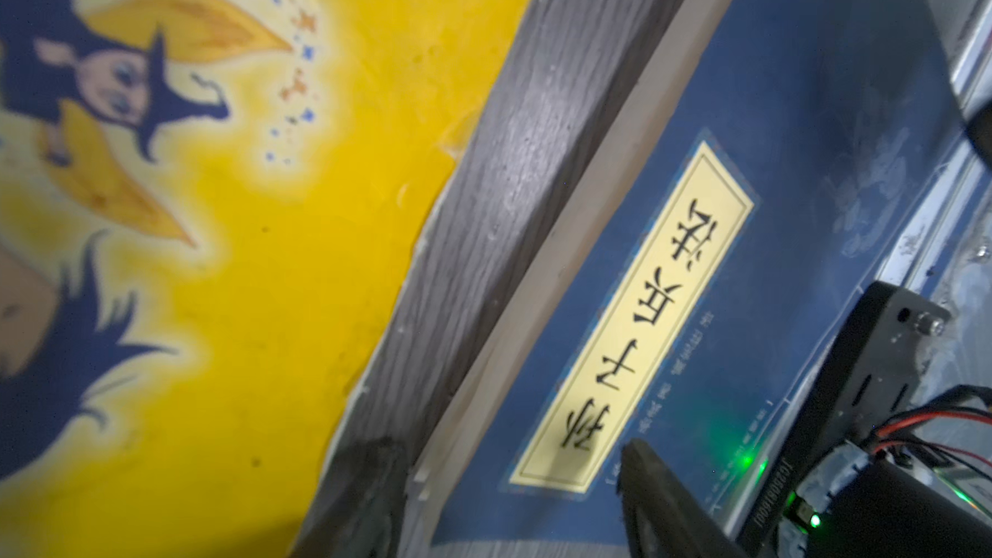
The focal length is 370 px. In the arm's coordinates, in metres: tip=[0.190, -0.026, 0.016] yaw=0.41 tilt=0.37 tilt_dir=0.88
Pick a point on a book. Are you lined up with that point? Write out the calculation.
Book: at (784, 135)
Spot straight below the gripper: (508, 464)
Offset right in the image ≈ 0.080 m
Offset up in the image ≈ 0.073 m
Image right, in the arm's axes = (cos(yaw), sin(yaw)) = (cos(0.41), sin(0.41)) = (0.917, 0.399)
Image up, in the arm's axes = (-sin(yaw), cos(yaw)) = (-0.399, 0.917)
Move = offset right · image right + offset up · image up = 0.080 · (0.917, 0.399) + 0.073 · (-0.399, 0.917) = (0.044, 0.099) m
New position = tip + move = (0.190, -0.026) + (0.044, 0.099) = (0.234, 0.073) m
Distance to move = √(0.044² + 0.099²) = 0.108 m
Lined up (within 0.02 m)? 0.108 ≥ 0.02, so no
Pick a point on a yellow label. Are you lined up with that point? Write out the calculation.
Yellow label: at (703, 216)
Spot straight below the gripper: (508, 464)
Offset right in the image ≈ 0.053 m
Offset up in the image ≈ 0.055 m
Image right, in the arm's axes = (cos(yaw), sin(yaw)) = (cos(0.41), sin(0.41)) = (0.917, 0.399)
Image up, in the arm's axes = (-sin(yaw), cos(yaw)) = (-0.399, 0.917)
Move = offset right · image right + offset up · image up = 0.053 · (0.917, 0.399) + 0.055 · (-0.399, 0.917) = (0.027, 0.072) m
New position = tip + move = (0.190, -0.026) + (0.027, 0.072) = (0.217, 0.046) m
Distance to move = √(0.027² + 0.072²) = 0.077 m
Lined up (within 0.02 m)? 0.077 ≥ 0.02, so no
